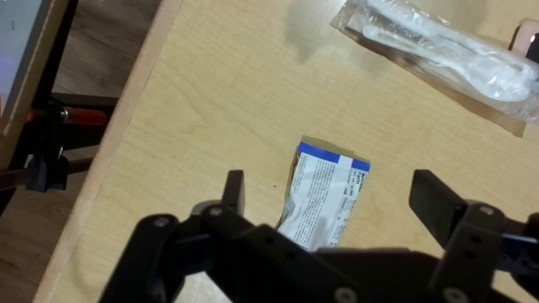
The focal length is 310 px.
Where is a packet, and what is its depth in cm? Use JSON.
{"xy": [322, 195], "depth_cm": 30.4}
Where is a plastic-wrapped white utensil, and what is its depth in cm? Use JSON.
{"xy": [446, 50], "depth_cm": 27.1}
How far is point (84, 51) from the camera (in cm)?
110.9
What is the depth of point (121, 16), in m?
1.088
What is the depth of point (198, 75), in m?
0.305
